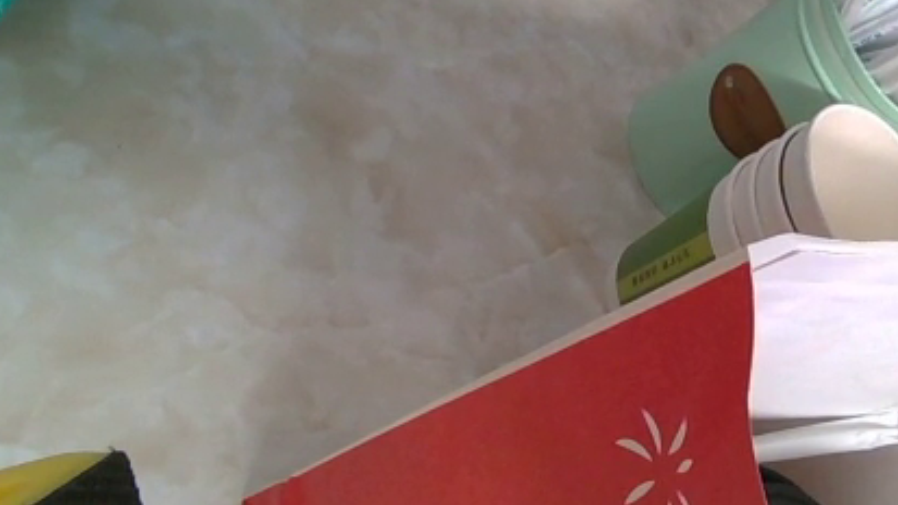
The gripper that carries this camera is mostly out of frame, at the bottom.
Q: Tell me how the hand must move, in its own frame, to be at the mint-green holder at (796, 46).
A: Right 116 millimeters, down 48 millimeters, forward 337 millimeters
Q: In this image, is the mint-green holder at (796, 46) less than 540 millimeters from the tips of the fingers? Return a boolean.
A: True
